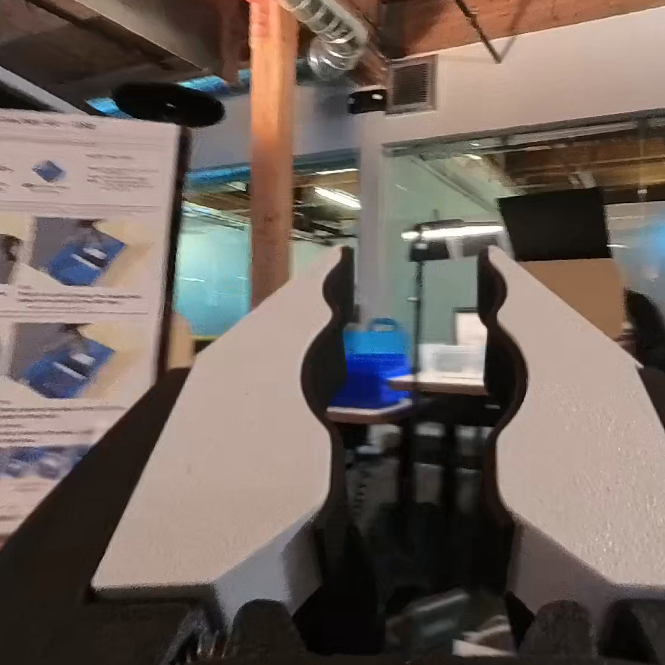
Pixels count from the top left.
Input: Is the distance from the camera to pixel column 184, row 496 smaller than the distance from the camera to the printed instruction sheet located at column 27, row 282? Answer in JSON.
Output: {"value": true}
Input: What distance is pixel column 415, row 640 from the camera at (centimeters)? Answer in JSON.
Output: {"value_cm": 54.9}
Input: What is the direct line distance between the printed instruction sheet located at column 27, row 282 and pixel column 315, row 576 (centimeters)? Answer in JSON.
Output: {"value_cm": 66.5}
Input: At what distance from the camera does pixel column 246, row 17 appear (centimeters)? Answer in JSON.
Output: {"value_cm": 342.7}
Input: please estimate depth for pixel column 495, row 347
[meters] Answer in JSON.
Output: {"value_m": 0.101}
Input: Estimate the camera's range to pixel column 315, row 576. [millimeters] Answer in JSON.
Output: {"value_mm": 77}
